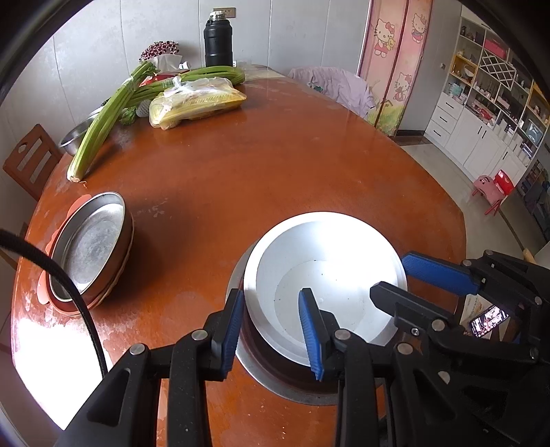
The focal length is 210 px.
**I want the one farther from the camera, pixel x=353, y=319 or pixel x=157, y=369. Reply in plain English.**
Pixel x=353, y=319 is further.

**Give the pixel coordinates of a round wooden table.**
x=240, y=171

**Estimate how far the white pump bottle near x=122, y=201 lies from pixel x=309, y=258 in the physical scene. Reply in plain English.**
I'd need a view that shows the white pump bottle, and this one doesn't.

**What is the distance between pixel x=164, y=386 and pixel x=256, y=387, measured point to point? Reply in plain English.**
I get 3.2 inches.

